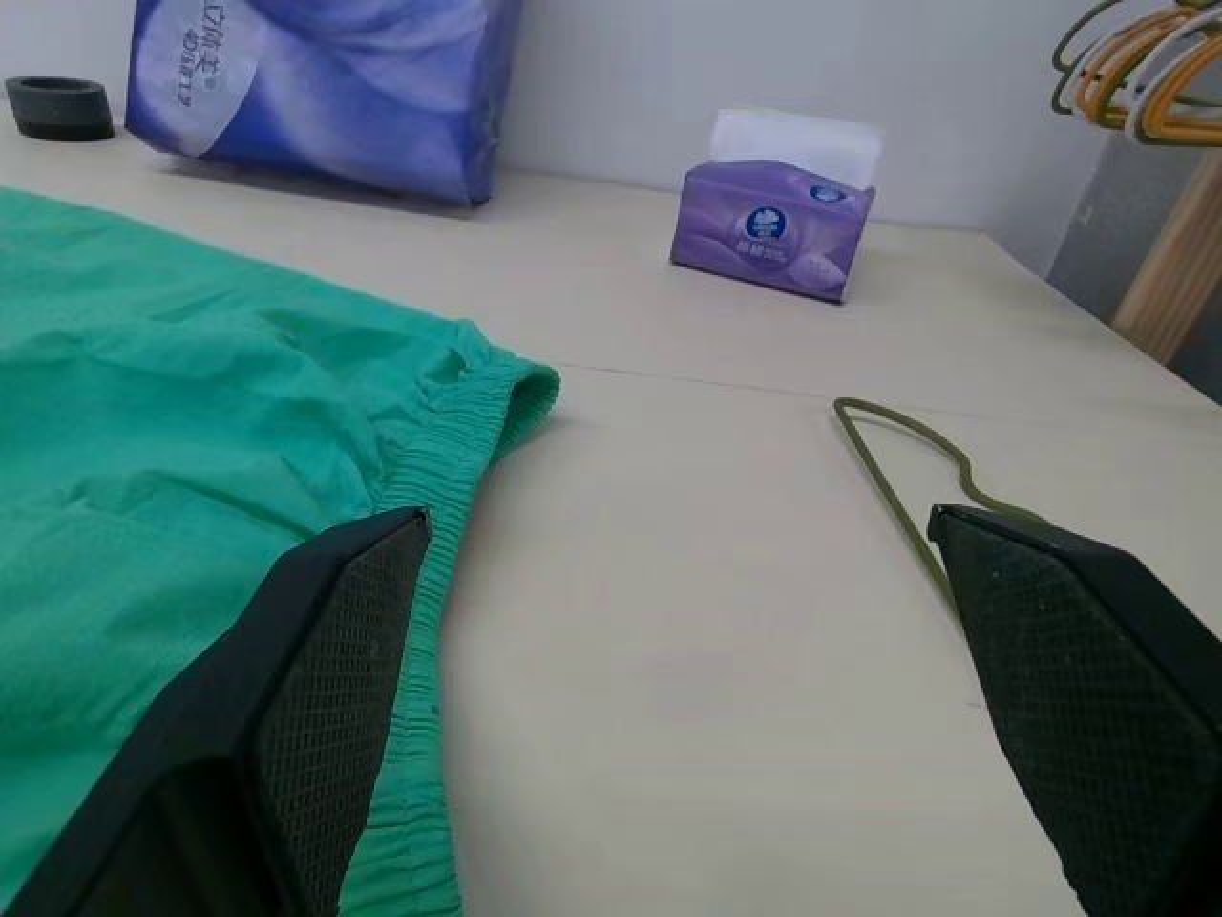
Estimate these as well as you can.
- Tell me the actual length of the purple tissue pack at pixel (x=770, y=224).
A) 7.2 in
B) 4.8 in
C) 10.8 in
- B
- i wonder if the purple tissue pack at pixel (x=770, y=224) is wider than 2 in
A) Yes
B) No
- A
- Find the depth of the purple tissue pack at pixel (x=770, y=224).
A) 11.3 in
B) 3.5 in
C) 20.4 in
D) 6.3 in
- C
